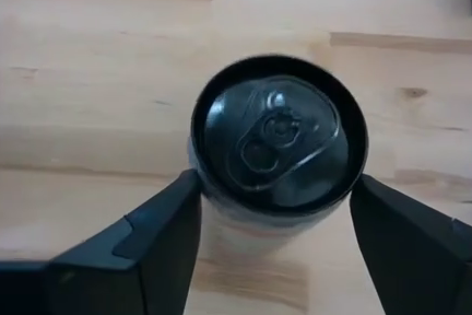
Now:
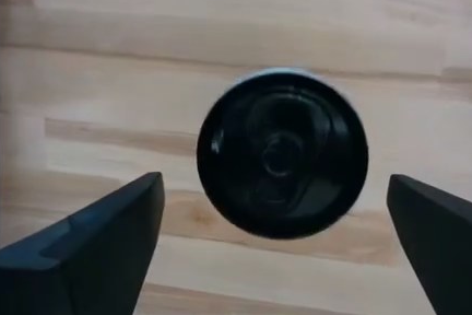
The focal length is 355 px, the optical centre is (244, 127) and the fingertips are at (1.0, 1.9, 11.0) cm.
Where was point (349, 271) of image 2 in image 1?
out of view
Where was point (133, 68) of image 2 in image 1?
[84, 184]
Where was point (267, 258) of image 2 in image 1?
out of view
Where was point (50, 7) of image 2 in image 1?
out of view
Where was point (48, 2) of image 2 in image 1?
out of view
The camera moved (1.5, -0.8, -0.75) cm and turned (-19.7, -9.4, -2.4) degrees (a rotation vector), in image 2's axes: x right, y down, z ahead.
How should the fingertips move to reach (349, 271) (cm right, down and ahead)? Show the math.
In image 1: out of view, so can't triangulate
Depth ≈ 27.7 cm
Right of the camera = (x − centre x) × depth / focal length = (349 − 244) × 27.7 / 355 = 8.2 cm
Down from the camera = (y − centre y) × depth / focal length = (271 − 127) × 27.7 / 355 = 11.2 cm
From the fingertips = (right, down, depth) − fingertips = (8.2, 11.2, 27.7) − (1.0, 1.9, 11.0) = (7.2, 9.3, 16.7) cm
Between the fingers? no
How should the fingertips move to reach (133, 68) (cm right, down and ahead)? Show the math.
In image 1: (84, 184)
Lens distortion: small
Corrected for the turn = (84, 184) rotated by (19.7, 9.4, 2.4) degrees = (150, 55)
Shift in x = 150 − 133 = 17 px
Pixels from centre = 150 − 244 = -94 px
Depth = (focal length × move right − pixels from centre × move ahead) / shift = (355 × 1.5 − (-94) × (-0.75)) / 17 = (532.5 − 70.5) / 17 = 462 / 17 = 27.2 cm
Right of the camera = (x − centre x) × depth / focal length = (133 − 244) × 27.2 / 355 = -8.5 cm
Down from the camera = (y − centre y) × depth / focal length = (68 − 127) × 27.2 / 355 = -4.5 cm
From the fingertips = (right, down, depth) − fingertips = (-8.5, -4.5, 27.2) − (1.0, 1.9, 11.0) = (-9.5, -6.4, 16.2) cm
Between the fingers? no
